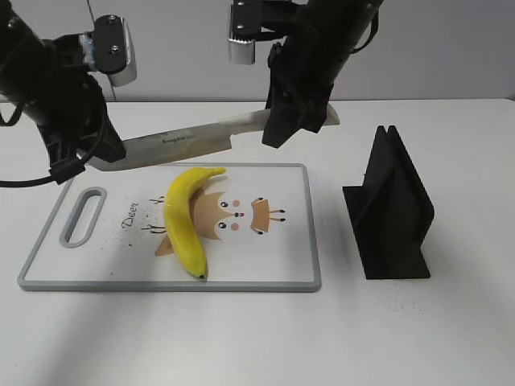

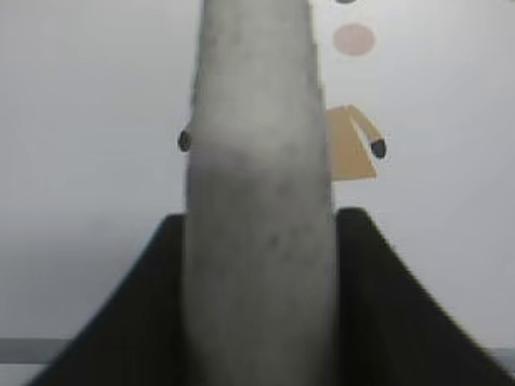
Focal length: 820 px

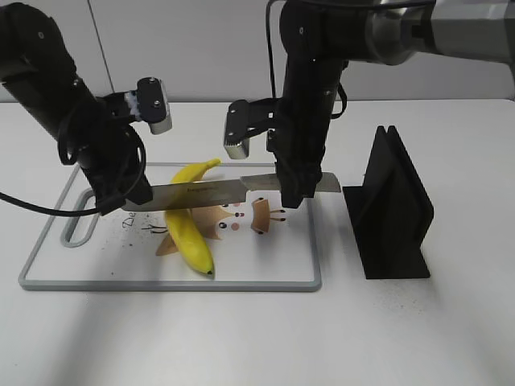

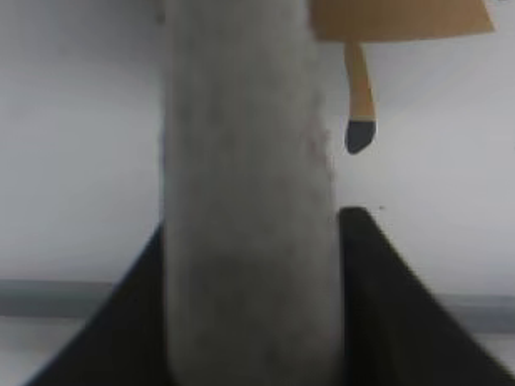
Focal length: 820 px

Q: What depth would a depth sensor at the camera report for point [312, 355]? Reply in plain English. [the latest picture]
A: Seen from the camera, point [312, 355] lies at a depth of 8.9cm.
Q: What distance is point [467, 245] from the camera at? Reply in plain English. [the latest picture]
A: Point [467, 245] sits 16.6cm from the camera.
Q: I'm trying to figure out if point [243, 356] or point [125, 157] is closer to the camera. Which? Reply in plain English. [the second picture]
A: Between point [243, 356] and point [125, 157], the one that comes first in depth is point [243, 356].
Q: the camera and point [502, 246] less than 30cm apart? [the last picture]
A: Yes.
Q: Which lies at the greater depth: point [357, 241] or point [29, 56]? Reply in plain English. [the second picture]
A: Between point [29, 56] and point [357, 241], the one that lies farther from the camera is point [29, 56].
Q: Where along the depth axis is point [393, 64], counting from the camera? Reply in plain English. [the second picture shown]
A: The distance between the lens and point [393, 64] is 26.4cm.
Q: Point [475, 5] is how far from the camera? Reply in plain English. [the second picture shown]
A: Along the camera's viewing axis, point [475, 5] is 26.2cm out.
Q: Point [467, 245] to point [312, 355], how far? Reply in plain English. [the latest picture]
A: The real-world distance between point [467, 245] and point [312, 355] is approximately 8.6cm.
